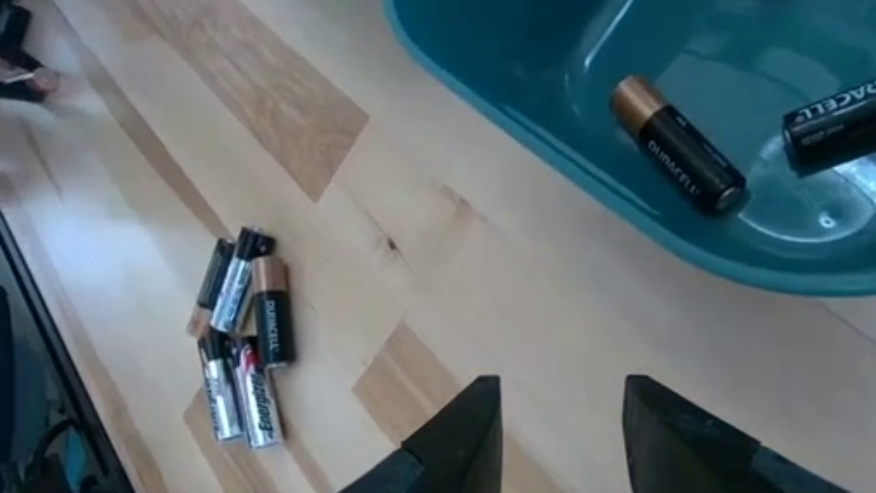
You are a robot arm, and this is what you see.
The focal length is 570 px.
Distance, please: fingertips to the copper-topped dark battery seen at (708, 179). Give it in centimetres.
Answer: about 9 cm
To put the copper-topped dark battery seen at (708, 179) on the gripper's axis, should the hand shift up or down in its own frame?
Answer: up
